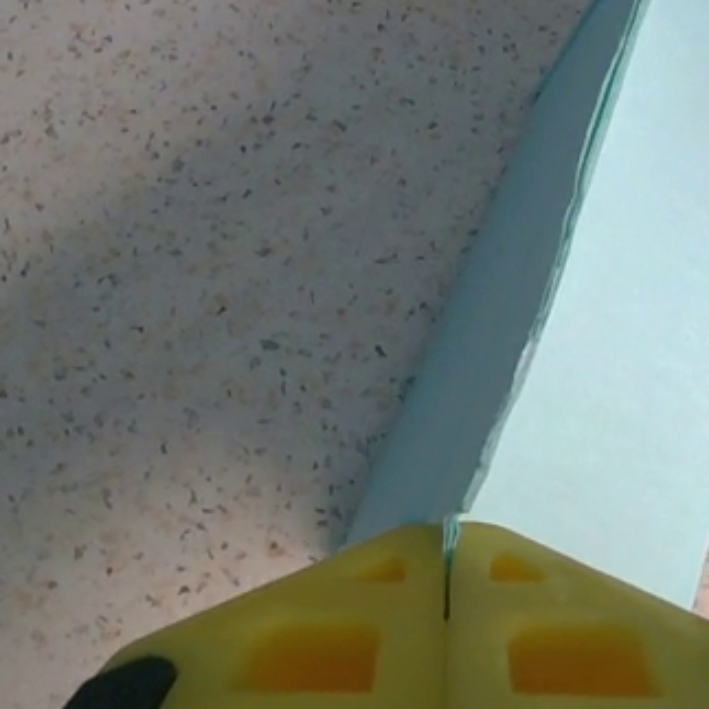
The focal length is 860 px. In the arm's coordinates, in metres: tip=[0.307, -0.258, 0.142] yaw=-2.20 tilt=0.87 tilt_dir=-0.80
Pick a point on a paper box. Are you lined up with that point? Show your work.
Paper box: pixel (571, 418)
Where the gripper would land if it went straight down: (350, 584)
Gap right in the image ≈ 0.021 m
Gap up in the image ≈ 0.022 m
Image right, in the arm's axes = (cos(yaw), sin(yaw)) = (cos(-2.20), sin(-2.20)) = (-0.589, -0.808)
Image up, in the arm's axes = (-sin(yaw), cos(yaw)) = (0.808, -0.589)
Move = gap right × image right + gap up × image up = 0.021 × (-0.589, -0.808) + 0.022 × (0.808, -0.589) = (0.005, -0.030) m
Goal = tip + move = (0.307, -0.258) + (0.005, -0.030) = (0.312, -0.288) m
Length of the move = √(0.005² + (-0.030)²) = 0.030 m
Lined up (within 0.02 m)? 0.030 ≥ 0.02, so no
